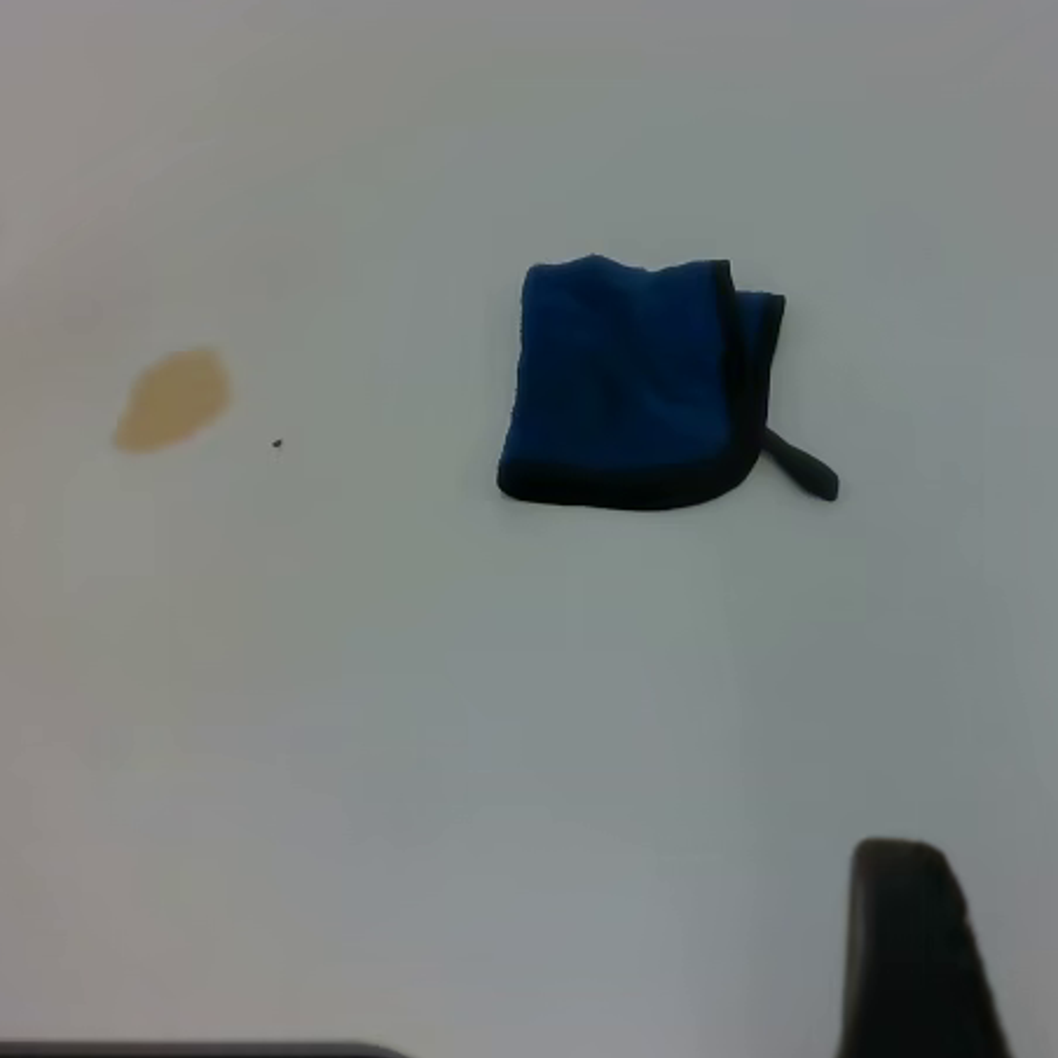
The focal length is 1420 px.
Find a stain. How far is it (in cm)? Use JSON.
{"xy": [181, 392], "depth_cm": 61.6}
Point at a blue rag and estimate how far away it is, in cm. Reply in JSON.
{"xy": [644, 373], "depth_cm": 59.1}
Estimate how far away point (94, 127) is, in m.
0.71
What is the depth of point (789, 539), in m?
0.56
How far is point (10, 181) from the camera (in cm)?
69.3
